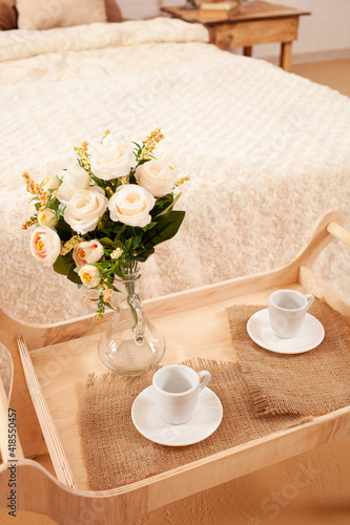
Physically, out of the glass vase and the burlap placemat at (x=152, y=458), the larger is the burlap placemat.
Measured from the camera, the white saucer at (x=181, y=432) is 108.0 centimeters away.
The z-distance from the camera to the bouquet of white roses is 106.5 centimeters.
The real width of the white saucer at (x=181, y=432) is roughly 12.1 centimeters.
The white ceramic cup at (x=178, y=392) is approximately 6.3 centimeters in width.
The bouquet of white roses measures 22.6 centimeters across.
